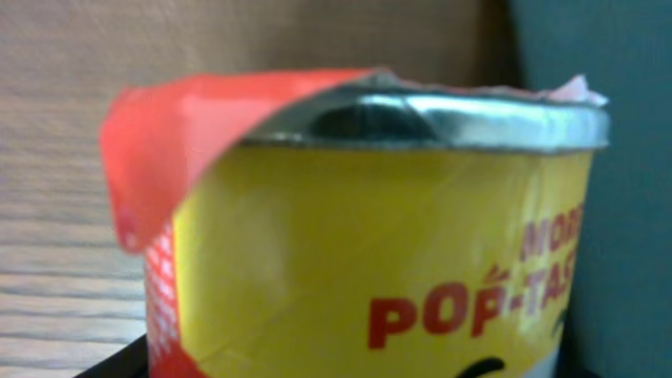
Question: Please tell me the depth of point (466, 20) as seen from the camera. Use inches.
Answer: 5.2 inches

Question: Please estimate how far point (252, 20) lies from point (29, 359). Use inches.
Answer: 6.5 inches

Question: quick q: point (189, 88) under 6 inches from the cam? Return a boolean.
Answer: True

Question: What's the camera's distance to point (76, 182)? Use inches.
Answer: 5.1 inches

